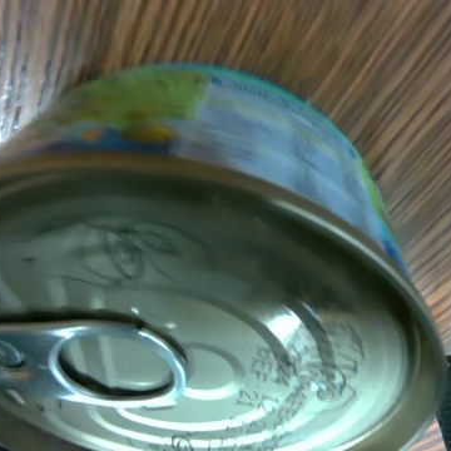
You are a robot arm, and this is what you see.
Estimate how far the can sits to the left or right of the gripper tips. left 0.6 centimeters
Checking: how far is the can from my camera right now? 4.9 centimeters
